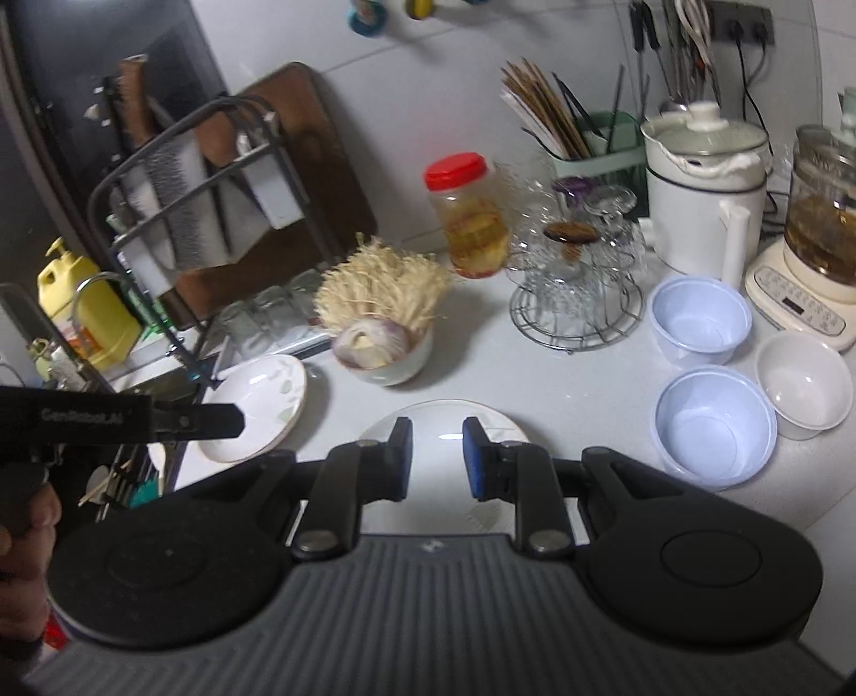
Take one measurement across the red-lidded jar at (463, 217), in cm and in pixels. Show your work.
Actual span ≈ 8.6 cm
Endpoints: (442, 225), (498, 205)
Span in pixels = √((498 − 442)² + (225 − 205)²) = 59 px
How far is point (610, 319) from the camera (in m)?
0.432
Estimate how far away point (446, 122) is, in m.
0.540
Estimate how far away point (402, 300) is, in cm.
44.1
